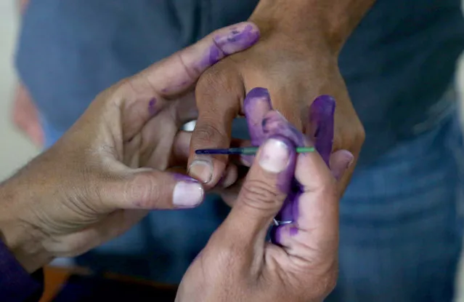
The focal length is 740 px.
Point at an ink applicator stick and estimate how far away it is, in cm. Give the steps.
Pixel: (247, 150)
Edge pixels: (194, 151), (314, 148)
Size in the image = sqrt((314 - 194)^2 + (151 - 148)^2) = 120 px
True size: about 6.5 cm
Depth = focal length * true size / size in the image = 740 * 6.5 / 120 = 40.1 cm
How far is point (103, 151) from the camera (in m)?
0.458
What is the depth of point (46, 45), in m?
0.587
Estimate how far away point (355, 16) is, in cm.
48.7
